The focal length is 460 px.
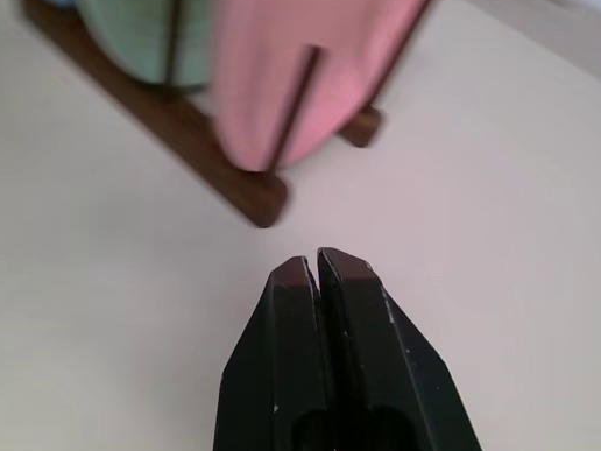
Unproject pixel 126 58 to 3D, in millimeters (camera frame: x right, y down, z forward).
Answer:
(-83, -80, 217)

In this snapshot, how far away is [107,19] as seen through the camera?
0.20 metres

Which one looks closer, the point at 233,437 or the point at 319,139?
the point at 233,437

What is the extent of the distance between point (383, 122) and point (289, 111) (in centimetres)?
12.6

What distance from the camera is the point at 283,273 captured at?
83 mm

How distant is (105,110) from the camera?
0.835ft

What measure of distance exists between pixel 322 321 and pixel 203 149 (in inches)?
6.91

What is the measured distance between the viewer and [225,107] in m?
0.17

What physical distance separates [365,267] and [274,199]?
0.485ft

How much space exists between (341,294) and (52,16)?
0.27 metres

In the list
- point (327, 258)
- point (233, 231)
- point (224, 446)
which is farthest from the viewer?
point (233, 231)

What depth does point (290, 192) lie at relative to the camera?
0.24 metres

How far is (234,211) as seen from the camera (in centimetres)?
23.6

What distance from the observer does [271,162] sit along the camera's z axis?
0.22 m

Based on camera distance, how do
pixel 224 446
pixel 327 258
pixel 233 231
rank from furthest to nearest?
pixel 233 231 → pixel 327 258 → pixel 224 446

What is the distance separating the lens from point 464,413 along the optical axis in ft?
0.20

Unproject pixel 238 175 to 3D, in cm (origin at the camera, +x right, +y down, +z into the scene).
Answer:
(-3.1, -2.5, 22.8)

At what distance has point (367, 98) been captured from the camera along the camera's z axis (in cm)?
25.6

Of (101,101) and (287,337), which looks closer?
(287,337)

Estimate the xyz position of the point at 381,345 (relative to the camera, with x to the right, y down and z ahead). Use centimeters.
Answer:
(1.1, 1.7, 6.5)

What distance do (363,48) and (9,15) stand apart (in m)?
0.22

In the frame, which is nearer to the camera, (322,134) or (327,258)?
(327,258)

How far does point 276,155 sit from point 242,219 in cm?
4.0
